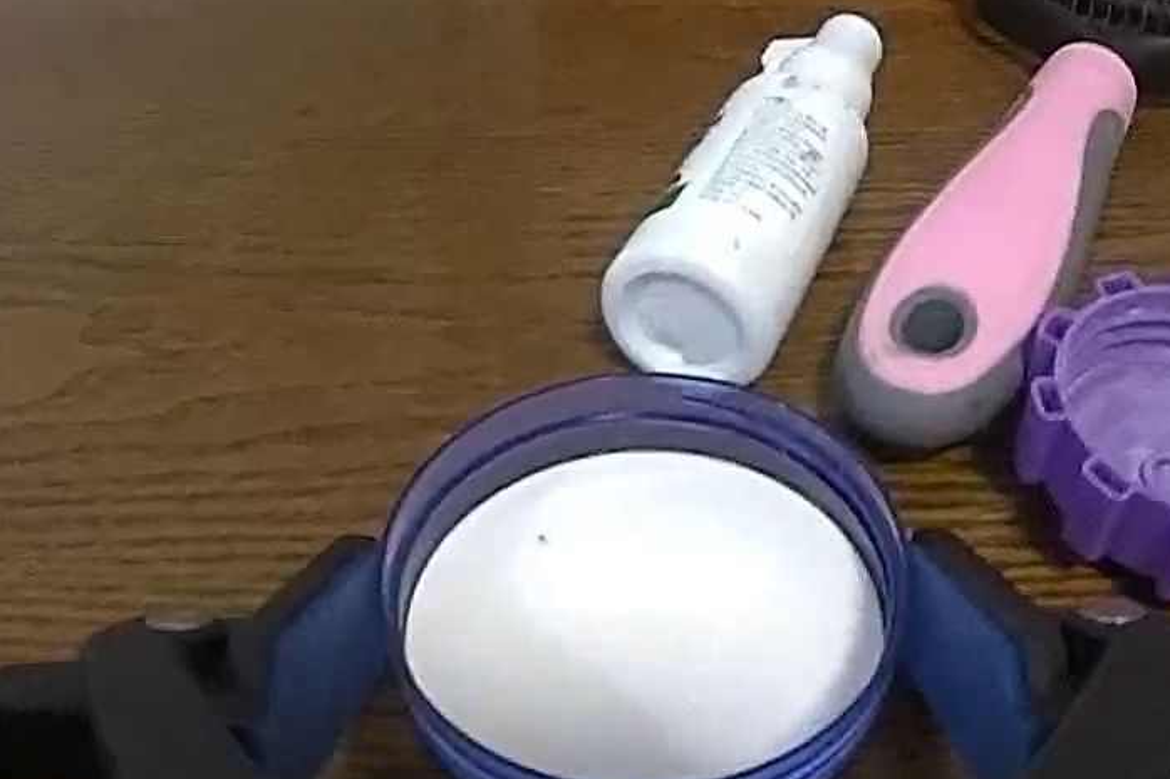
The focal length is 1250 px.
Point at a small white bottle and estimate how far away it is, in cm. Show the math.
Pixel: (706, 287)
Opposite edges: (686, 159), (832, 235)
Size in pixels = sqrt((832 - 686)^2 + (235 - 159)^2) = 165 px
True size ≈ 2.6 cm
Depth = focal length * true size / size in pixels = 1250 * 2.6 / 165 = 19.7 cm
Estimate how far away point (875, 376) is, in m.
0.176
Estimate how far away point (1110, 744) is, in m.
0.079
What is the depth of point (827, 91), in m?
0.221
